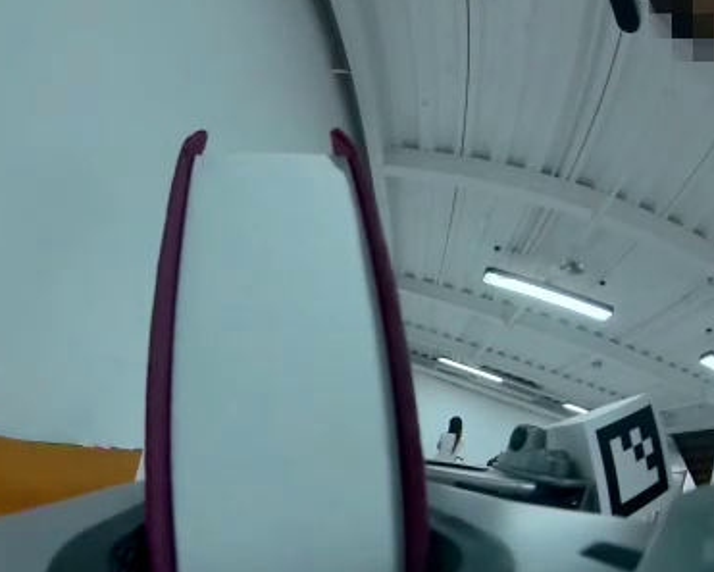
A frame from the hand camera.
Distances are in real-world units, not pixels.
The estimated distance from the point at 466,361 to the point at 72,104 is 5.598 meters.
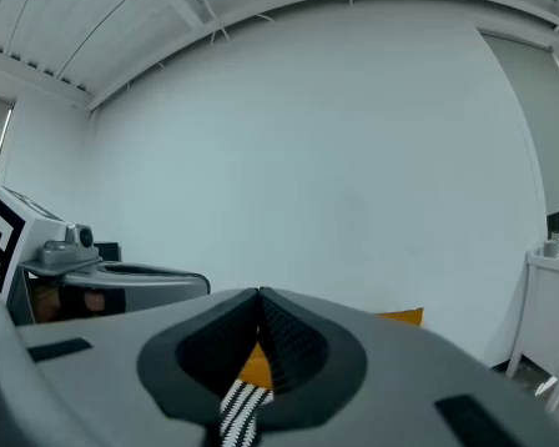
The estimated distance from the point at 105,194 to the point at 225,211 is 1.510 meters.
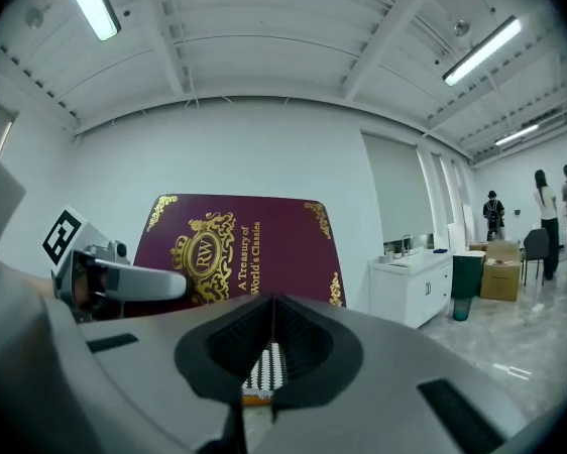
The estimated distance from the point at 259,156 to the point at 310,144 is 0.579 meters.
